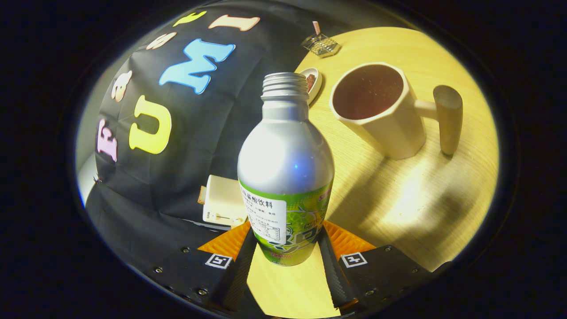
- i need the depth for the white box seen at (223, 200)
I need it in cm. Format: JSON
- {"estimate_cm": 34.7}
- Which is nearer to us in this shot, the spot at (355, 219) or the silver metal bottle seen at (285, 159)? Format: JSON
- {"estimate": "silver metal bottle seen at (285, 159)"}
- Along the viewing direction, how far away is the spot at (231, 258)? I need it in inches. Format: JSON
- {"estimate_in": 2.7}
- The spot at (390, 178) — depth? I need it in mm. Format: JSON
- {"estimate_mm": 117}
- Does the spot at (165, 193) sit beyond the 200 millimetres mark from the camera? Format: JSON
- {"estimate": true}
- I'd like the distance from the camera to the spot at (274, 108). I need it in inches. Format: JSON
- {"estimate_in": 2.9}
